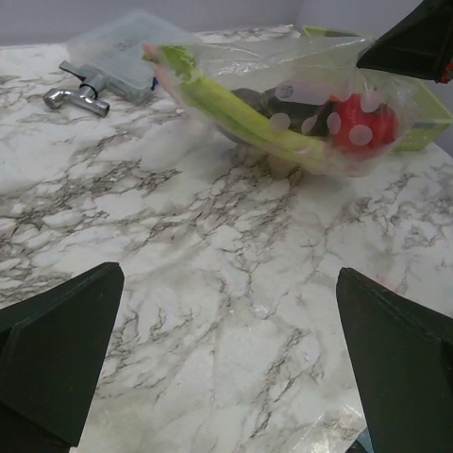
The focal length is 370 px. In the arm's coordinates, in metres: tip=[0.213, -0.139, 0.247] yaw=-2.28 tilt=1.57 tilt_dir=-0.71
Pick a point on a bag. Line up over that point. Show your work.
Bag: at (295, 104)
Going straight down, the gripper lands at: (161, 417)
Gap right in the image: about 0.098 m
Gap up in the image: about 0.308 m
Image right, in the arm's axes = (cos(yaw), sin(yaw)) = (cos(-2.28), sin(-2.28)) = (-0.651, -0.759)
Image up, in the arm's axes = (-sin(yaw), cos(yaw)) = (0.759, -0.651)
Move = gap right * image right + gap up * image up = 0.098 * (-0.651, -0.759) + 0.308 * (0.759, -0.651) = (0.170, -0.275) m
Target = tip + move = (0.213, -0.139) + (0.170, -0.275) = (0.383, -0.414) m
Distance to move = sqrt(0.170^2 + (-0.275)^2) = 0.323 m
Lined up before moving (within 0.02 m)? 0.323 >= 0.02, so no
